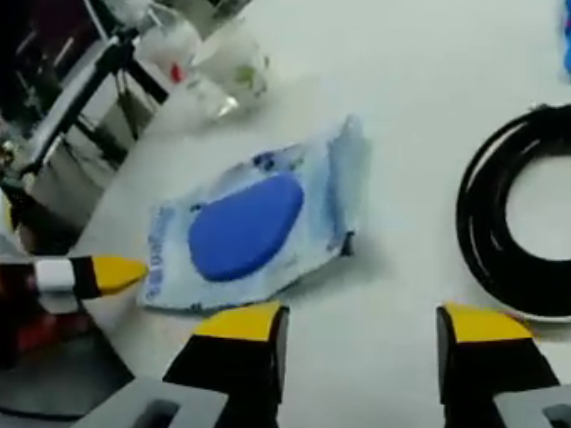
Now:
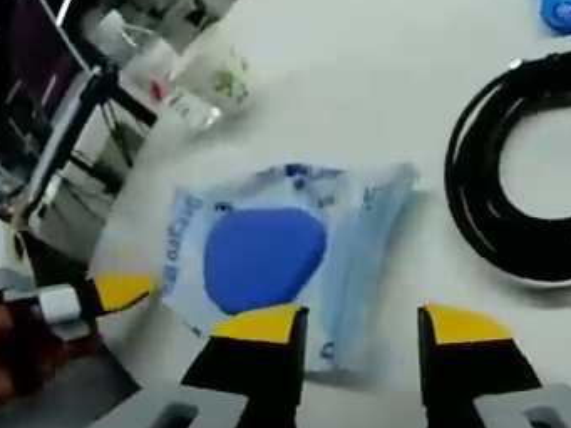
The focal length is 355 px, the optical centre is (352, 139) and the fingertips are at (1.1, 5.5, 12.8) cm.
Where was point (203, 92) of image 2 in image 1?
[223, 82]
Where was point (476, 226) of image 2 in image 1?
[478, 255]
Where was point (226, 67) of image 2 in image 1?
[250, 63]
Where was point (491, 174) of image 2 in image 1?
[498, 208]
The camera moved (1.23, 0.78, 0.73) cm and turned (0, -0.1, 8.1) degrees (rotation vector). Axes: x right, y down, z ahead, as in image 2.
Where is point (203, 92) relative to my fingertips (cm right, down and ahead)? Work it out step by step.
In image 1: (223, 82)
Lens distortion: too large to triangulate
Estimated depth ~ 32.2 cm
Right of the camera ~ -14.6 cm
Down from the camera ~ -4.5 cm
Offset = (right, down, depth) - fingertips = (-14.6, -4.5, 32.2) - (1.1, 5.5, 12.8) = (-15.7, -10.0, 19.4) cm
Is that point where the fingertips would close? no
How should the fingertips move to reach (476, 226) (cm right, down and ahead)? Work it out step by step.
In image 1: (478, 255)
Lens distortion: too large to triangulate
Estimated depth ~ 14.3 cm
Right of the camera ~ 5.3 cm
Down from the camera ~ 3.8 cm
Offset = (right, down, depth) - fingertips = (5.3, 3.8, 14.3) - (1.1, 5.5, 12.8) = (4.2, -1.7, 1.5) cm
Is that point where the fingertips would close? no
